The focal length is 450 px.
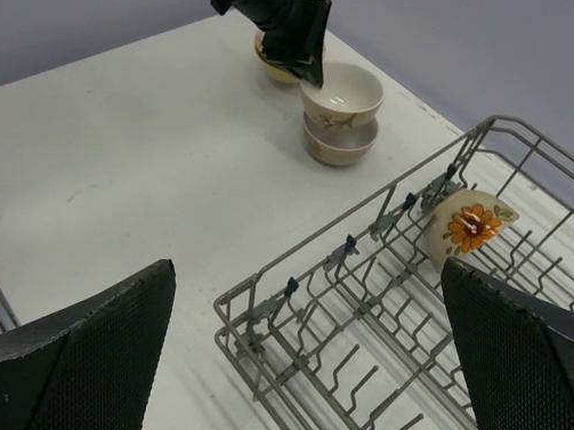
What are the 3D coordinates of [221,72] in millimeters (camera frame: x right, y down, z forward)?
(-112, -247, 778)

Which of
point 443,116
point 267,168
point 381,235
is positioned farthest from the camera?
point 443,116

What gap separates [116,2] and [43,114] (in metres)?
0.255

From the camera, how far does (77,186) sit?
60.9cm

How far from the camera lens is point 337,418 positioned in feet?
1.522

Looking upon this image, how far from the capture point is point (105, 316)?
0.103 meters

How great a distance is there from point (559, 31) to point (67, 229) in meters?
0.700

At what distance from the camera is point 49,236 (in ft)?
1.837

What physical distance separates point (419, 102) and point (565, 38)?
254 mm

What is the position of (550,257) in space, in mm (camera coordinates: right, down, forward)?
(371, 60, 609)

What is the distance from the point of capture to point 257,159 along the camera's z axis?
66.9cm

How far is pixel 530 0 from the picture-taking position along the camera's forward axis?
0.596 m

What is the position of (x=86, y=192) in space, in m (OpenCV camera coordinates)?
(-0.265, -0.030, 0.605)

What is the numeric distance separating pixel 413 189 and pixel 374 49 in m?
0.339

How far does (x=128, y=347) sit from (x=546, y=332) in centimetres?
9.6

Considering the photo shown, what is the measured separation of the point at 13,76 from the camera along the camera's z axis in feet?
2.479

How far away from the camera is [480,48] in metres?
0.684

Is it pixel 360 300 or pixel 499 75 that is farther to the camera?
pixel 499 75

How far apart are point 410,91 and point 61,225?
0.624 meters

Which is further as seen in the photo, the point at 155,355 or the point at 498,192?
the point at 498,192

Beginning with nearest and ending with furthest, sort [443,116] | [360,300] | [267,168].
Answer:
[360,300] < [267,168] < [443,116]

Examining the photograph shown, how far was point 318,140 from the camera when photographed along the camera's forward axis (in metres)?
0.630

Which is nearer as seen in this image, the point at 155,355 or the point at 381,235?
the point at 155,355
